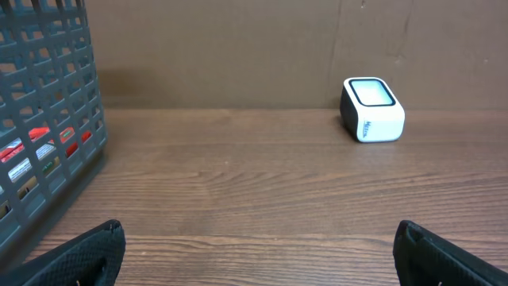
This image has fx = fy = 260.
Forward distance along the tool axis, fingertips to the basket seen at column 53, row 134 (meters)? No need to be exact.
0.20 m
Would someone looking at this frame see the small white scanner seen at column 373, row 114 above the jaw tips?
yes
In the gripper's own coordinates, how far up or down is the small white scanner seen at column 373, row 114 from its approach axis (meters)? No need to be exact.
down by 0.08 m
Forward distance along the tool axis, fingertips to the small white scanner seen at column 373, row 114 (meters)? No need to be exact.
0.36 m
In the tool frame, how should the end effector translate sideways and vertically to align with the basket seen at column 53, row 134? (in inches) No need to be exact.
left by 9 in, down by 2 in
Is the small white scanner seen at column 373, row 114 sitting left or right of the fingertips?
right
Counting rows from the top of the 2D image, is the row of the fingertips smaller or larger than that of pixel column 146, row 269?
smaller
